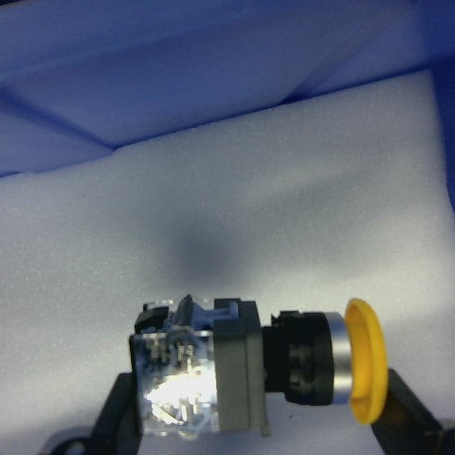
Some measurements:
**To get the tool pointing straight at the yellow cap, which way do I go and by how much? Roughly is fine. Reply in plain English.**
It needs 0.03 metres right and 0.03 metres up.

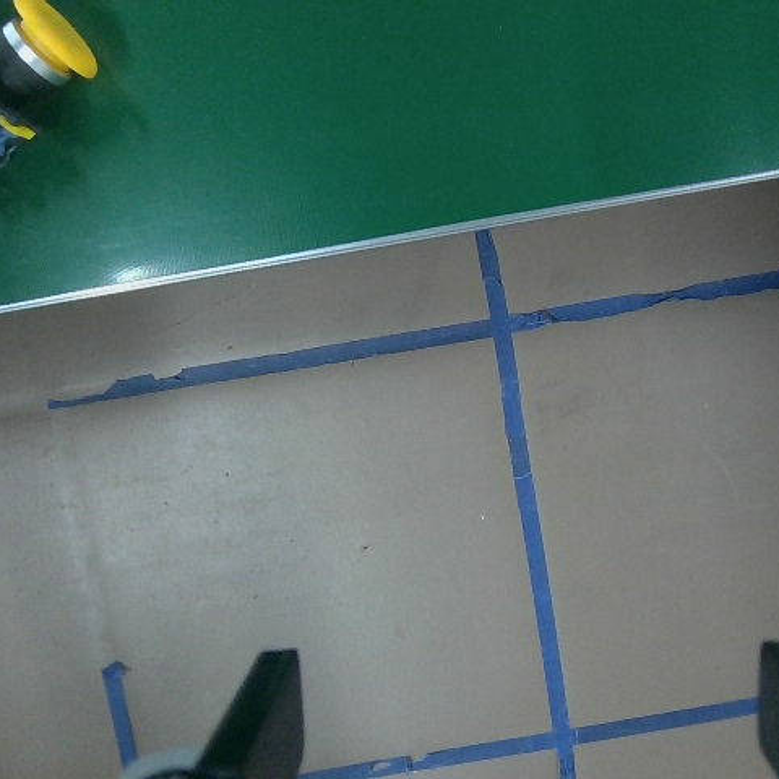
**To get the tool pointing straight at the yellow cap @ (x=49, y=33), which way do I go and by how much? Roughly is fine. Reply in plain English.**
It needs 0.19 metres left and 0.19 metres up.

